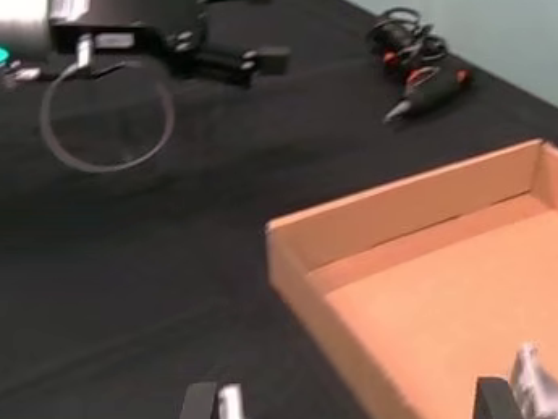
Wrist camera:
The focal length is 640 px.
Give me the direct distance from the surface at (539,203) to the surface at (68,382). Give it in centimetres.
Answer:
around 31.3 centimetres
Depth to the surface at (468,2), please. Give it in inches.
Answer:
around 39.6 inches
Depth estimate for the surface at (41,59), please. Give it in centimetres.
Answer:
around 40.5 centimetres
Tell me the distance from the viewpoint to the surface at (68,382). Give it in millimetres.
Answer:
around 314 millimetres
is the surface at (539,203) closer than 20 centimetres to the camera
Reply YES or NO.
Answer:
NO
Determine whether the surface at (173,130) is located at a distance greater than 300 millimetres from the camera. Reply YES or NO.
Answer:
YES
